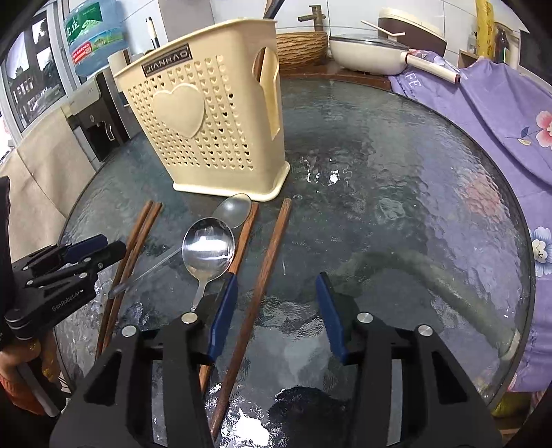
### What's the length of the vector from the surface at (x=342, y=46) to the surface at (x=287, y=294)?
27.8 in

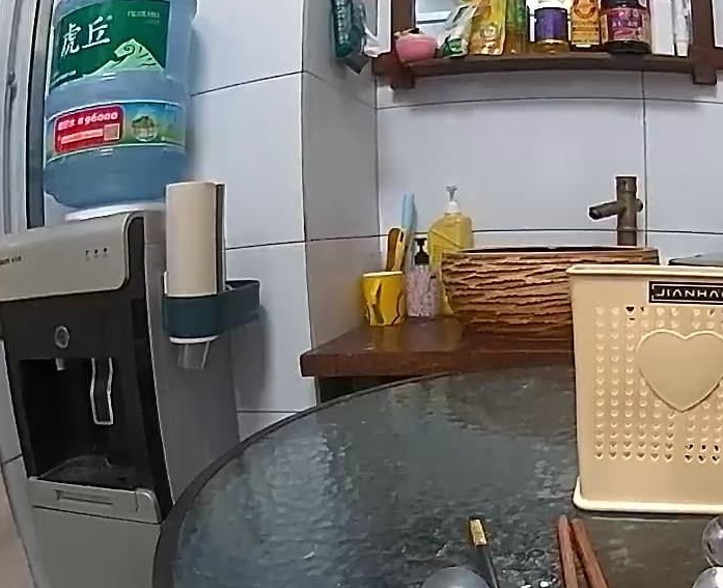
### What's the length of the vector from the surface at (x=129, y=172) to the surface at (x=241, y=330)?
14.0 in

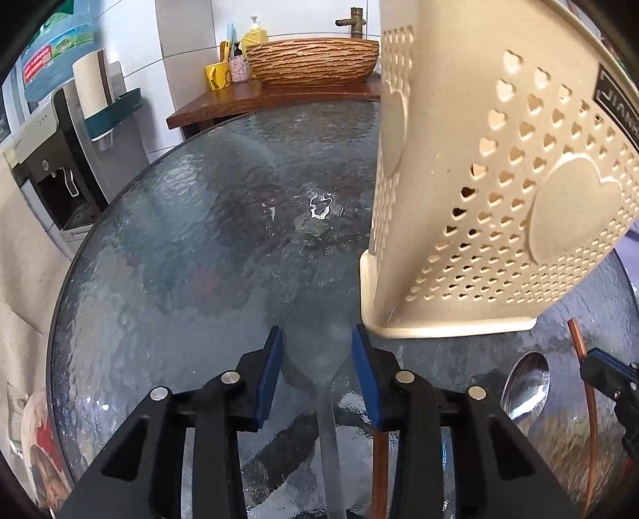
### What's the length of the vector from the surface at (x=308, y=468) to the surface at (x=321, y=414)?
1.2 in

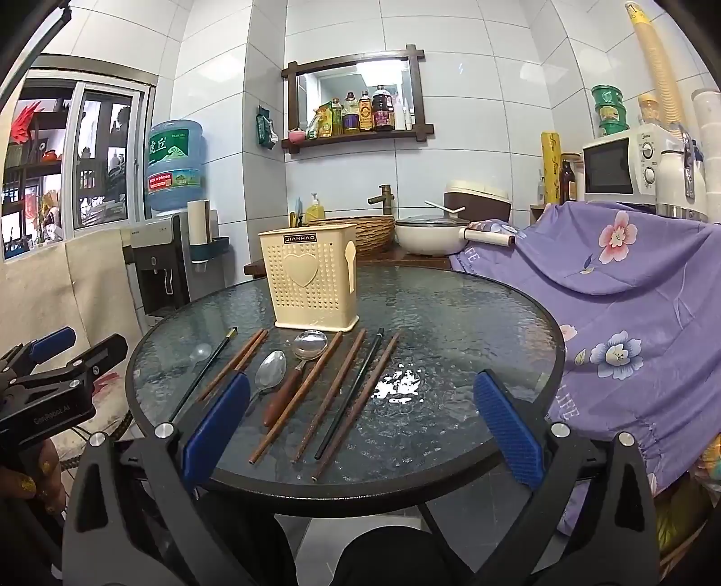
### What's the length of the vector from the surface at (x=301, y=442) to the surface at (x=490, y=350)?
10.2 in

